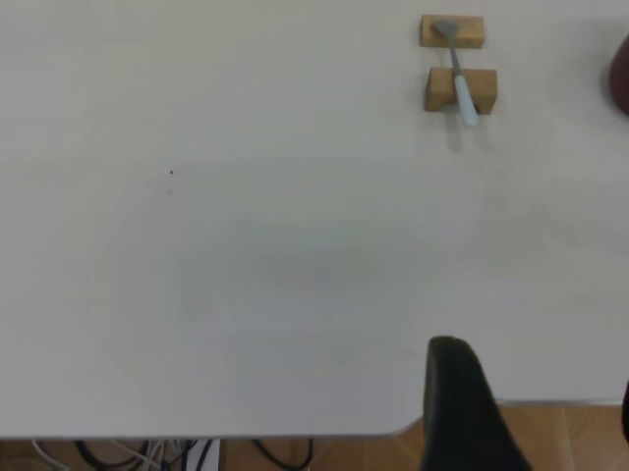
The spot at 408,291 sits 0.51 m from the camera.
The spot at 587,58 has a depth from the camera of 0.61 m.
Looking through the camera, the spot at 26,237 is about 0.53 m away.
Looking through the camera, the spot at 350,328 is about 0.49 m away.
